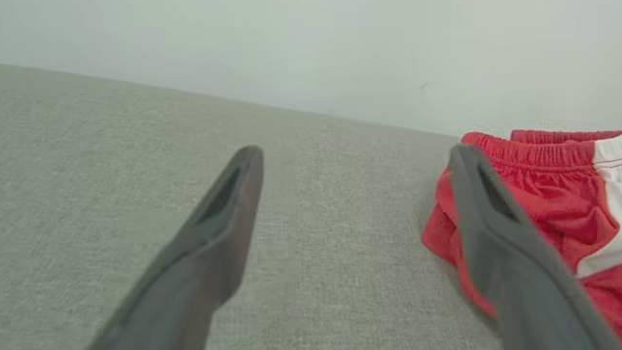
Question: I want to know how far the surface at (442, 260) is from the surface at (6, 152). Use centimeters.
Answer: 26.9

Question: Is the gap between the camera and the surface at (442, 260) smaller than 50 cm? Yes or no?
Answer: Yes

Question: Estimate the distance between the camera and the surface at (562, 16). Use centimeters.
Answer: 56.5

Question: Estimate the distance between the camera and the surface at (473, 123). Use centimeters.
Answer: 64.0

